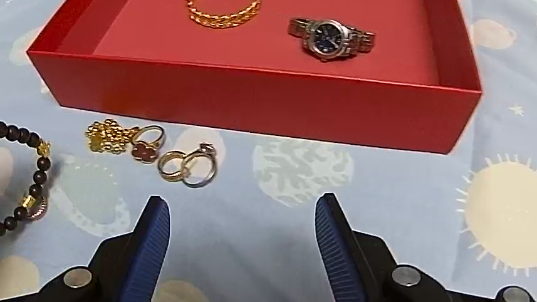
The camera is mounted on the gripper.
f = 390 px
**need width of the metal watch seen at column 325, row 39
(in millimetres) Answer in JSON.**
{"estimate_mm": 25}

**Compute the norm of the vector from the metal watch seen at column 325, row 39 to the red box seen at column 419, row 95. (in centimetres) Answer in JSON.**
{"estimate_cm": 8.6}

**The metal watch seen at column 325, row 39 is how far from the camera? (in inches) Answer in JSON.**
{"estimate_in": 9.0}

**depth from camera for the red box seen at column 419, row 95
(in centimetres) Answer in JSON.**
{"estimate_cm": 15.5}

